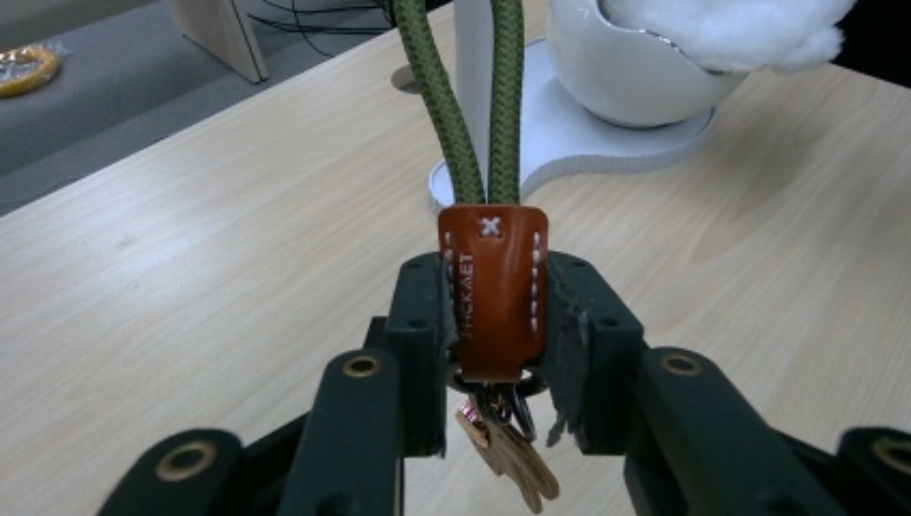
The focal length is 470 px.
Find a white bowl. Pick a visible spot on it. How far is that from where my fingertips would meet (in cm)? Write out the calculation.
Where the fingertips would meet: pixel (497, 284), depth ≈ 11.2 cm
White bowl: pixel (628, 74), depth ≈ 26.8 cm
Forward = object depth − fingertip depth = 26.8 − 11.2 = 15.6 cm
Right of the fingertips ≈ 9.1 cm
Down from the fingertips ≈ -11.2 cm
Distance = √(forward² + right² + down²) = √(15.6² + 9.1² + (-11.2)²) = 21.3 cm
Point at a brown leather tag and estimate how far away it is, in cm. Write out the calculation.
Position in the image: (490, 233)
Edge pixels: (493, 205), (493, 381)
Size in the image = 381 − 205 = 176 px
Real size ≈ 3.3 cm
Depth = focal length × real size ÷ size in the image = 470 × 3.3 ÷ 176 = 8.8 cm
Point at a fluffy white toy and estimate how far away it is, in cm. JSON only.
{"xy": [735, 35], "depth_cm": 24.5}
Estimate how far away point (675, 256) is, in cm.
26.8
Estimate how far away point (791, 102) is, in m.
0.36
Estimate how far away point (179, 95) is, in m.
1.54
